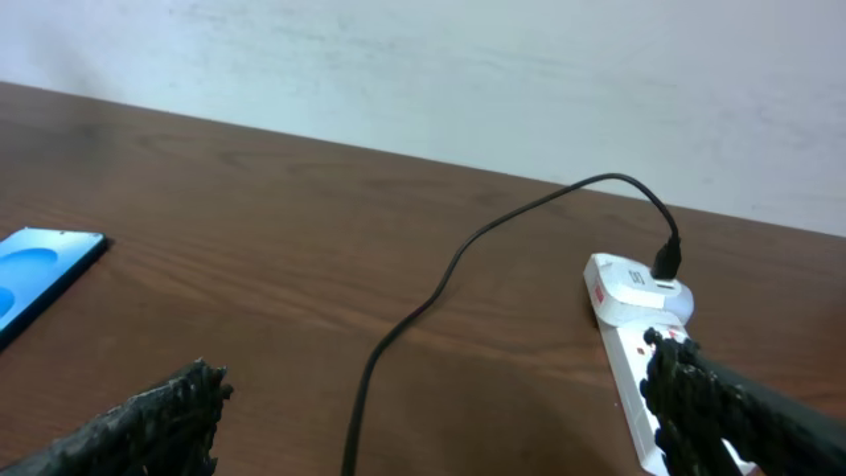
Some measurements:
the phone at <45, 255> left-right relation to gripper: left
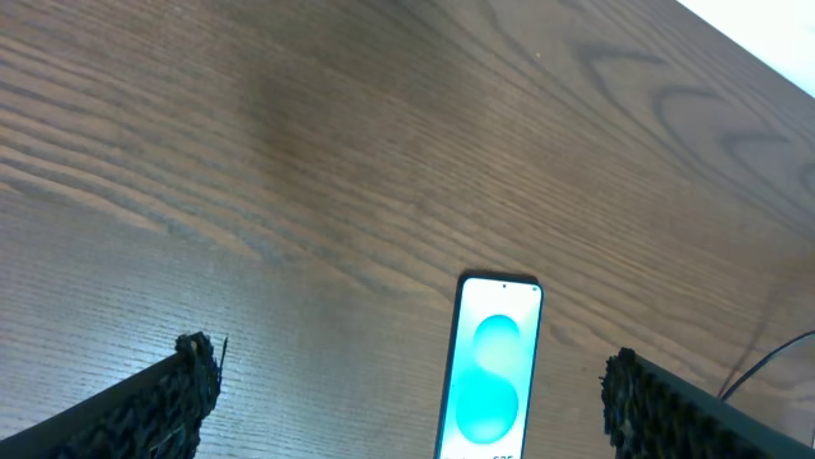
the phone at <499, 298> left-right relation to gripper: right
